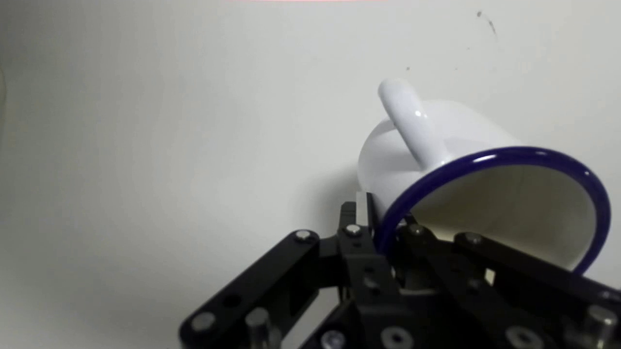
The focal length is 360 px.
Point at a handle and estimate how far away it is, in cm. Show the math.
Position in the image: (412, 121)
Edge pixels: (397, 131), (426, 115)
Apparent size = √((426 − 397)² + (131 − 115)²) = 33 px
Physical size ≈ 1.3 cm
Depth = focal length × physical size / apparent size = 360 × 1.3 / 33 = 14.2 cm
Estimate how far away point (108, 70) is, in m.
0.251
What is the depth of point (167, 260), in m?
0.334
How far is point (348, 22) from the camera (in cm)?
23.7
